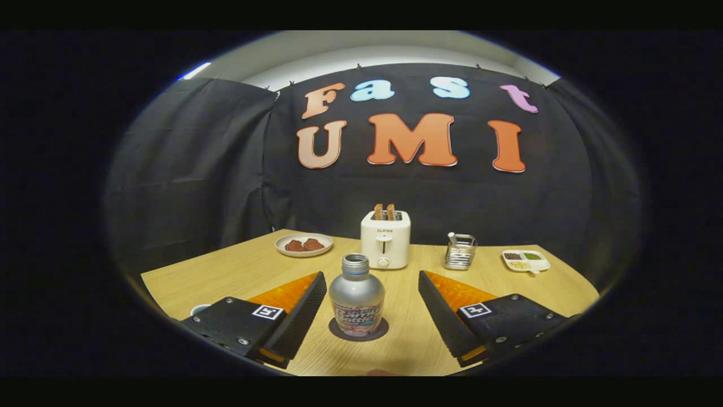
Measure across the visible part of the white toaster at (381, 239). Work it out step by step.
True size ≈ 13.1 cm
Opposite edges: (361, 239), (409, 239)
Apparent size = 409 − 361 = 48 px
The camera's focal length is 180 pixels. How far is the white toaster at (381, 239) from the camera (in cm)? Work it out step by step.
Depth = focal length × true size ÷ apparent size = 180 × 13.1 ÷ 48 = 49.1 cm
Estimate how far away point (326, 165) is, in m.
0.887
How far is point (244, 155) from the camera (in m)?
0.795
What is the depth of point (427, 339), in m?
0.229
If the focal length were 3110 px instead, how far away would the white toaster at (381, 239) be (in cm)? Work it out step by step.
Depth = focal length × true size ÷ apparent size = 3110 × 13.1 ÷ 48 = 848.8 cm
